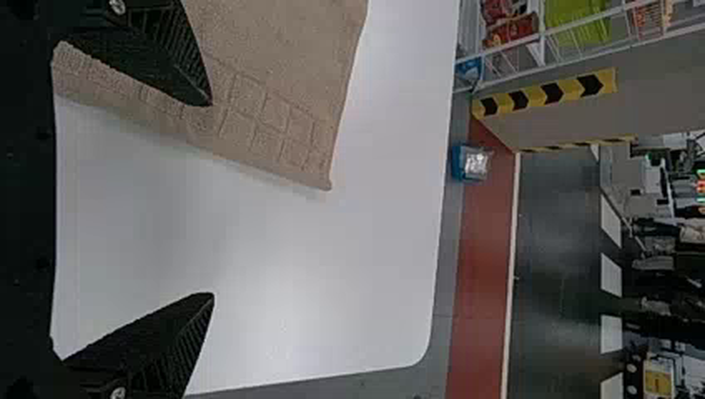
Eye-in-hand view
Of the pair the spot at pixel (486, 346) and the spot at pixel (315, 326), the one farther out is the spot at pixel (486, 346).
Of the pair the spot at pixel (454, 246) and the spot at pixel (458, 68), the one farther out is the spot at pixel (454, 246).
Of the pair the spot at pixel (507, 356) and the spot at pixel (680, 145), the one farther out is the spot at pixel (680, 145).
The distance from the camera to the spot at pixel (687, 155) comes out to 6.61 m.
